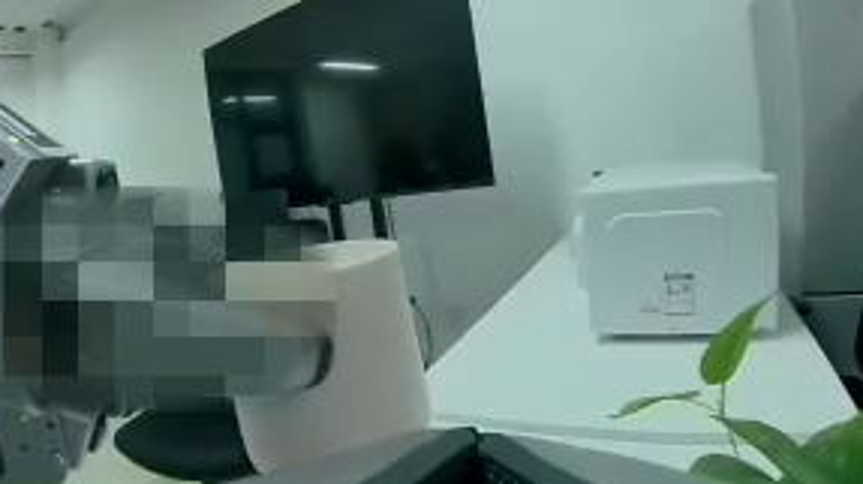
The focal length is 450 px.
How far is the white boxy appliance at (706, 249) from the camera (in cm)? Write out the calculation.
True span ≈ 30.7 cm
Opposite edges: (575, 249), (777, 249)
Span in the image = 777 - 575 = 202 px
Distance from the camera = focal length · true span / span in the image = 450 · 30.7 / 202 = 68.4 cm
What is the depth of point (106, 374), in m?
0.116
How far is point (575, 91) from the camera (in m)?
1.558
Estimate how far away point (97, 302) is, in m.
0.112
